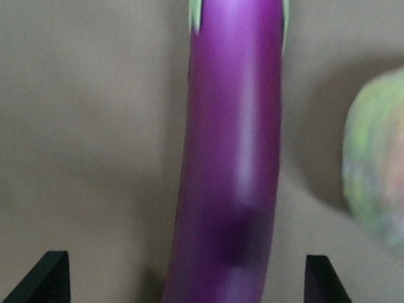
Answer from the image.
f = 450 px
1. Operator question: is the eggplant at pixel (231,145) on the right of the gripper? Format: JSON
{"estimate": true}
